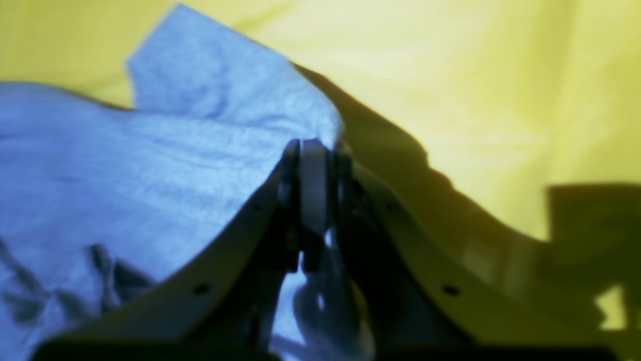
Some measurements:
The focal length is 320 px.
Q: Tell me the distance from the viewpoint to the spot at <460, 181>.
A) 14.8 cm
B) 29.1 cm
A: A) 14.8 cm
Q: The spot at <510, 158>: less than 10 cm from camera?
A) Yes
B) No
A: B) No
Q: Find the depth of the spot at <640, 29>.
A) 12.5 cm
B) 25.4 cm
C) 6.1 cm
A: A) 12.5 cm
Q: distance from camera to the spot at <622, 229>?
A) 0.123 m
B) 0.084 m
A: A) 0.123 m
